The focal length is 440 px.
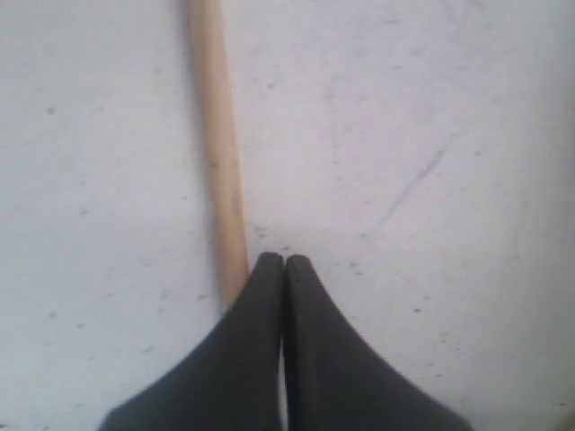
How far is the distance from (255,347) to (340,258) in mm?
56

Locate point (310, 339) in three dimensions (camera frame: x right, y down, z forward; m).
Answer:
(0.004, 0.027, 0.083)

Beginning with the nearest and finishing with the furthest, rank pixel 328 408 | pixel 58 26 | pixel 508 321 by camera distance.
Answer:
1. pixel 328 408
2. pixel 58 26
3. pixel 508 321

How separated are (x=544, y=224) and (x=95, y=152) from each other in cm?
13.1

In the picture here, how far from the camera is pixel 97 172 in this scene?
0.12 meters

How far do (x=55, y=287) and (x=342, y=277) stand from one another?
3.16 inches

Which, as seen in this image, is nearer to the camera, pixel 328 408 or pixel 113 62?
pixel 328 408

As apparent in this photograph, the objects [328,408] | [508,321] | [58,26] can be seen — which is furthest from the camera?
[508,321]

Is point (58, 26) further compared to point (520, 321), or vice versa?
point (520, 321)

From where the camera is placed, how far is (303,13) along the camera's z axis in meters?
0.12

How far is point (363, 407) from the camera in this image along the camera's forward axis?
6.5cm

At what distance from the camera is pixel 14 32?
0.11 metres

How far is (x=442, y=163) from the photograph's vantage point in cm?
12.9

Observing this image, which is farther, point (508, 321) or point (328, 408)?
point (508, 321)

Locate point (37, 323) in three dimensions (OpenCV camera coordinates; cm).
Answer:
(-6.8, 3.5, 12.2)

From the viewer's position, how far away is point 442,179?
5.11 inches

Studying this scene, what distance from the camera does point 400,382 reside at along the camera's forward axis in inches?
2.79

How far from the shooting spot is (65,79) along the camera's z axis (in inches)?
4.33

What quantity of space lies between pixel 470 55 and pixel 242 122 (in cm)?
6.6

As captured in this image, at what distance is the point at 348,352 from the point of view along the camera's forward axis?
79mm

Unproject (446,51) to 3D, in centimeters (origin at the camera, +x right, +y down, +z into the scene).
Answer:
(4.4, -3.9, 12.2)

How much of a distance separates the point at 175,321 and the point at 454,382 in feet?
0.30
